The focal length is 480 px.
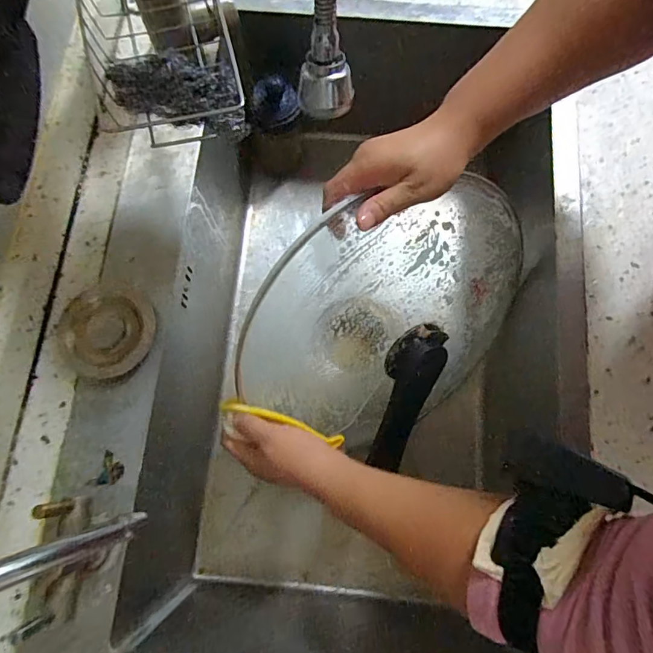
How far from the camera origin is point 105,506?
1.289 feet

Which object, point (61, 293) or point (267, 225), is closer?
point (61, 293)

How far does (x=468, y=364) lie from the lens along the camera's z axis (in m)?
0.58

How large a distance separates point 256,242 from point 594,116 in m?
0.42

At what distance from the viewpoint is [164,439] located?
1.879 feet

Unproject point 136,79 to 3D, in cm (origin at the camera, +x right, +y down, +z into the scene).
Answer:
(-13.7, -17.8, 34.6)

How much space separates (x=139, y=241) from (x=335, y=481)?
0.942 ft

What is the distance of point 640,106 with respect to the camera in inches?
19.46

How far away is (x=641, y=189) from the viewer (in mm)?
470

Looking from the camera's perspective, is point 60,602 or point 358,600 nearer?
point 60,602

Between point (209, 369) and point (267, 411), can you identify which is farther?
point (209, 369)

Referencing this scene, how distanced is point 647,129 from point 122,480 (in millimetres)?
602

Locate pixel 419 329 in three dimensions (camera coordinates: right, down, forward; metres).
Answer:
(0.085, 0.003, 0.438)

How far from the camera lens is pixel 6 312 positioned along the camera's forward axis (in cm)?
40.0

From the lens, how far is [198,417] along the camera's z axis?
0.60 m

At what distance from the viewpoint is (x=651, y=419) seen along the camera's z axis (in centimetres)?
41.5

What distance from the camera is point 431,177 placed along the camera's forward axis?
34.8 centimetres

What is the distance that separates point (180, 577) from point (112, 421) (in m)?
0.20

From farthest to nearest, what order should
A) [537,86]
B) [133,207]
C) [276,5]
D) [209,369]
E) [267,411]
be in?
[209,369]
[276,5]
[133,207]
[267,411]
[537,86]

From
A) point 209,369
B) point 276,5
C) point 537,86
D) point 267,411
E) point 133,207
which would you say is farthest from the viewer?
point 209,369

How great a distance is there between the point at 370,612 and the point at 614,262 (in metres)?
0.43

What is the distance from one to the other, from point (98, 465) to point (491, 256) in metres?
0.40

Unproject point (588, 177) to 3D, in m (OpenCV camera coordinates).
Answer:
(0.257, -0.147, 0.471)
